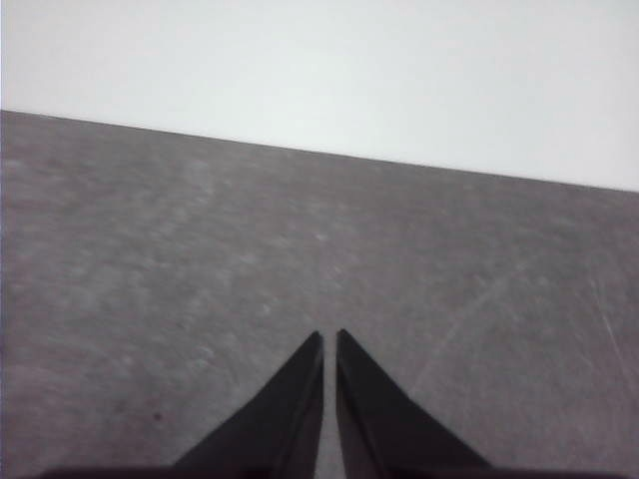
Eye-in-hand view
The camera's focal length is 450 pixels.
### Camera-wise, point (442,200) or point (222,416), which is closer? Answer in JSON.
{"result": "point (222,416)"}

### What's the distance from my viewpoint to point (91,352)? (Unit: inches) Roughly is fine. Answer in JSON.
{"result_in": 12}

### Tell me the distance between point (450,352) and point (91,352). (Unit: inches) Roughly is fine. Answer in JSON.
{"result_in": 10}

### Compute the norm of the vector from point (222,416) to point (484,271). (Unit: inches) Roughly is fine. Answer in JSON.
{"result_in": 12}

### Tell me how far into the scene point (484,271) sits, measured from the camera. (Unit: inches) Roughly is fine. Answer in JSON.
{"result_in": 18}

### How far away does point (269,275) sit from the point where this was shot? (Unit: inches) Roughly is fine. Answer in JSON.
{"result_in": 16}

